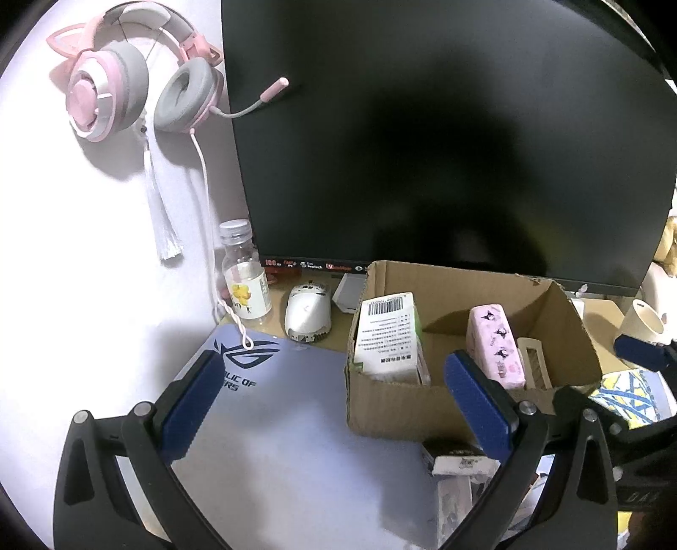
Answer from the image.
In the actual world, the spot at pixel (353, 296) is how far from the open cardboard box located at (393, 406)? [cm] Leave out the unit.

19.7

Can you tell me whether the open cardboard box located at (393, 406) or the pink patterned case located at (495, 347) is closer to the camera?

open cardboard box

Of the spot at pixel (375, 475) and the spot at pixel (450, 295), which lies nearer to the camera?

spot at pixel (375, 475)

Give me the depth of the black monitor located at (444, 135). [cm] Leave out the unit.

19.0

I'm trying to figure out if the spot at pixel (405, 325) or the spot at pixel (284, 407) is closer to the camera. Which?

spot at pixel (405, 325)

Is distance camera to the spot at pixel (353, 296) smaller than 20 cm? (Y/N)

N

